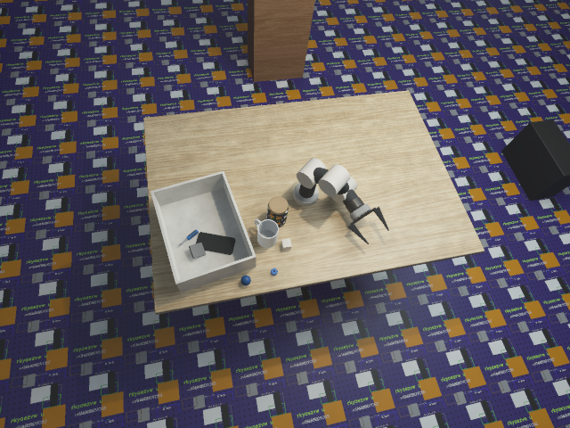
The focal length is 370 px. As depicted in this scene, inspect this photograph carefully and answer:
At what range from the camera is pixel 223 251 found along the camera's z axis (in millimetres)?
1484

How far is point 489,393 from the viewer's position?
1970 mm

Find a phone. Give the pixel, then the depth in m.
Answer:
(216, 242), 1.497 m

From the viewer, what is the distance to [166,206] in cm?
156.1

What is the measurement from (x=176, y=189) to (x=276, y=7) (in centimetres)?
151.6

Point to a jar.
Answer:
(278, 210)

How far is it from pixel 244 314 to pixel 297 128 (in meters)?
1.045

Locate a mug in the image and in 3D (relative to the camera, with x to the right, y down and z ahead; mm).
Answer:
(266, 231), at (-77, 73, 1546)

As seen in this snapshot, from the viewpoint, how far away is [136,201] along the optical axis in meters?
2.308

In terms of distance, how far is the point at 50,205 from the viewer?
7.371 feet

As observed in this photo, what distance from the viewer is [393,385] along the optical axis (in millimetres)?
1949

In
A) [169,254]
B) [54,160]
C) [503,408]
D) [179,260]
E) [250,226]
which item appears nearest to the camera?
[169,254]

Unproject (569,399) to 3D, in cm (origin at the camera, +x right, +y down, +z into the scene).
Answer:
(153.8, 99.9, 199.2)

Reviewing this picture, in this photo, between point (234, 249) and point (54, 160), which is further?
point (54, 160)

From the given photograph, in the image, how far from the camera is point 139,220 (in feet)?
7.383

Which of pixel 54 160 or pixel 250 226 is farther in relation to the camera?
pixel 54 160

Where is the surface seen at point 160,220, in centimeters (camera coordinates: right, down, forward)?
(-47.3, 2.5, 140.3)

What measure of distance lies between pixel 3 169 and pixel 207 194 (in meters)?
1.630

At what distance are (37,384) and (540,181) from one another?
10.365 ft

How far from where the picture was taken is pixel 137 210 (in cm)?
227.9
